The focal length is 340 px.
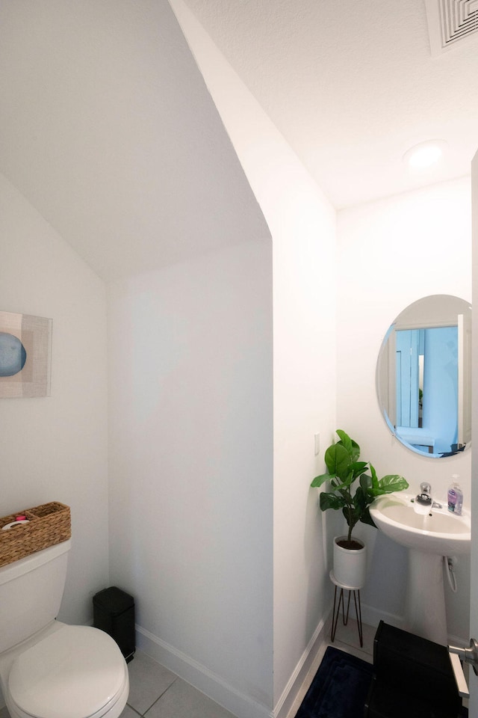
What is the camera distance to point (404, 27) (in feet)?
3.42

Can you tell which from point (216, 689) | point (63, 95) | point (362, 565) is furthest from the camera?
point (362, 565)

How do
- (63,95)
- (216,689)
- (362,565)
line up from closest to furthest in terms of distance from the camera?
(63,95), (216,689), (362,565)

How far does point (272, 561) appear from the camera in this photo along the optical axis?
1.39 metres

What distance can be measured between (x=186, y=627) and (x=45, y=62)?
2370mm

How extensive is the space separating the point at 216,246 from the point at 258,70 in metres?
0.63

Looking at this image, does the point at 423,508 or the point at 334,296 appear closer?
the point at 423,508

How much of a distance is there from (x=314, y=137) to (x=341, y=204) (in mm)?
648

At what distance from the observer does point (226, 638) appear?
1511 mm

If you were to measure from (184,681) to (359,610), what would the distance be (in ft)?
3.26

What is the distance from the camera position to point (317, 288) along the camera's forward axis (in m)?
1.87

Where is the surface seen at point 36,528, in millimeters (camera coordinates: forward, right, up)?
(1439, -860, -720)

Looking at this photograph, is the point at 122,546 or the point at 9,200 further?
the point at 122,546

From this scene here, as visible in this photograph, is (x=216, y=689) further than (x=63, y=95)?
Yes

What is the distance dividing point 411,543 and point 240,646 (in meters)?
0.90

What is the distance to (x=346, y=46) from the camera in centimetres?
111

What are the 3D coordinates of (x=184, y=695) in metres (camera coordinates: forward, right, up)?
(1.57, -0.25, -1.56)

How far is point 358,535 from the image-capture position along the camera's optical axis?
2.10 meters

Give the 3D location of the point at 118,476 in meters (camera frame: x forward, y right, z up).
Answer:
(1.97, -0.70, -0.68)

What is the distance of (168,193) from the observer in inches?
54.6

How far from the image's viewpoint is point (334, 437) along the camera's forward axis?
2.14 metres

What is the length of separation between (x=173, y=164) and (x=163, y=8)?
0.42 m

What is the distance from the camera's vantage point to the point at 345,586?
5.95 ft
